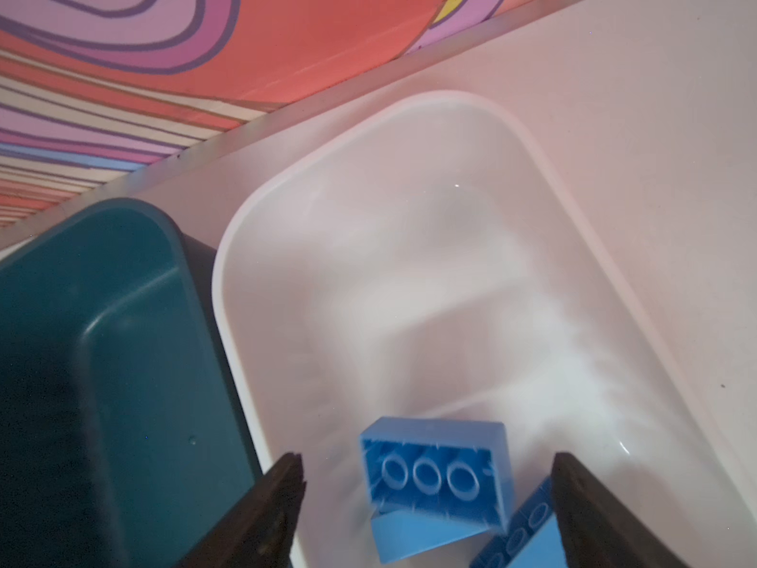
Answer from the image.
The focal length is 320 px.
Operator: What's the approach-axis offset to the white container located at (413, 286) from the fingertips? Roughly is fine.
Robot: Approx. 12 centimetres.
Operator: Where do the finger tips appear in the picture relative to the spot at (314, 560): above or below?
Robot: Above.
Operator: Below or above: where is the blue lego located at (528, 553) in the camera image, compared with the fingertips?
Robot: Below.
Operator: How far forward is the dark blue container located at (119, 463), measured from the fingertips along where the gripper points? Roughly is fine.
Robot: Approx. 8 centimetres.
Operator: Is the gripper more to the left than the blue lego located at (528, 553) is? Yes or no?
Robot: Yes.
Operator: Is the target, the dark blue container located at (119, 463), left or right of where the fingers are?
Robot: Left.
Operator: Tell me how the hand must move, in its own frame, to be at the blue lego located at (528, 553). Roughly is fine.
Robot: Right by 5 centimetres, down by 8 centimetres, forward by 2 centimetres.
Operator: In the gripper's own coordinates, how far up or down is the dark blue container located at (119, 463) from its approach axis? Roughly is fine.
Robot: Down by 11 centimetres.
